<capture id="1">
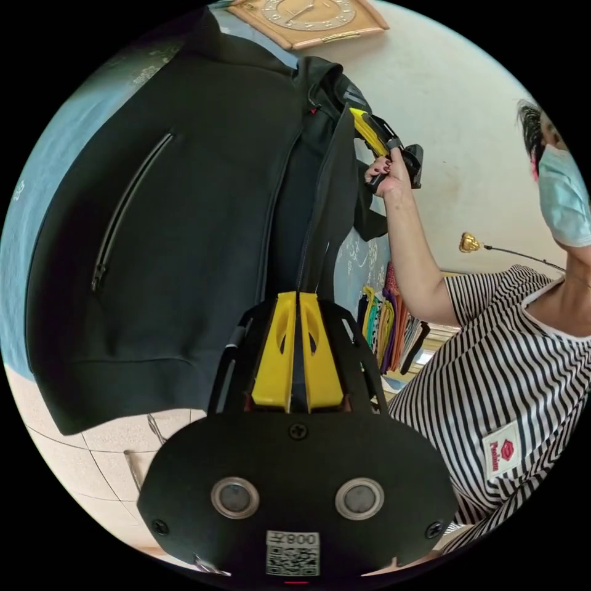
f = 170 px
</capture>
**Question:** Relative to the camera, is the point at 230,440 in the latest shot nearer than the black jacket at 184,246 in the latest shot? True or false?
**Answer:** True

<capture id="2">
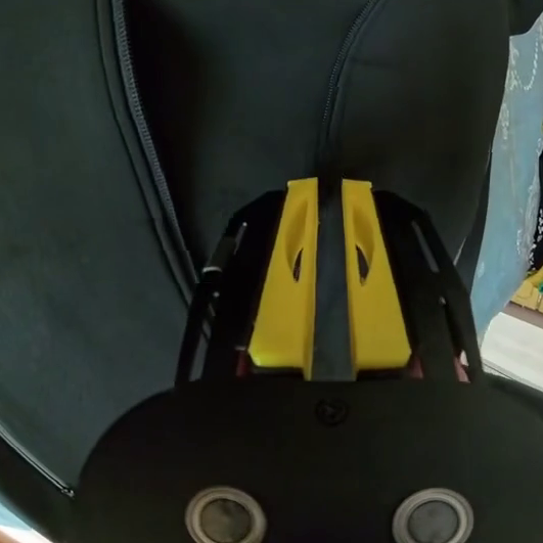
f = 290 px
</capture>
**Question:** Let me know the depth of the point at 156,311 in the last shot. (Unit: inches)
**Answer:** 6.0 inches

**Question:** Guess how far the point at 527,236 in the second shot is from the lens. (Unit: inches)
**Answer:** 15.7 inches

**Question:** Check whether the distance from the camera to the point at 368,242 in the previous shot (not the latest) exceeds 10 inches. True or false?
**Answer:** True

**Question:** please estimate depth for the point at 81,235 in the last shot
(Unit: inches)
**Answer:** 4.8 inches

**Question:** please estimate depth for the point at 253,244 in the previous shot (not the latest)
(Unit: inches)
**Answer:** 9.2 inches

